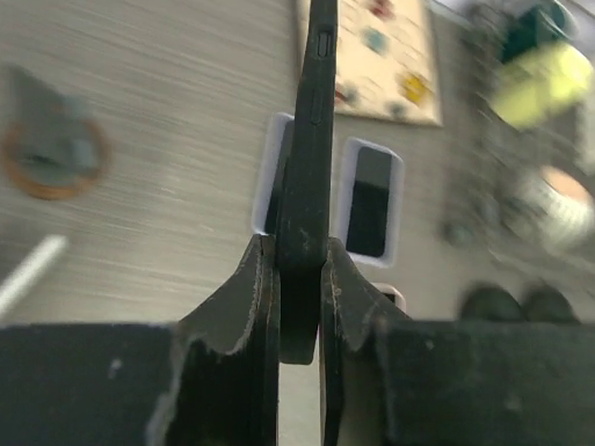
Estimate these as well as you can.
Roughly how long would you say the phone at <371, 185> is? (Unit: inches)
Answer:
5.9 in
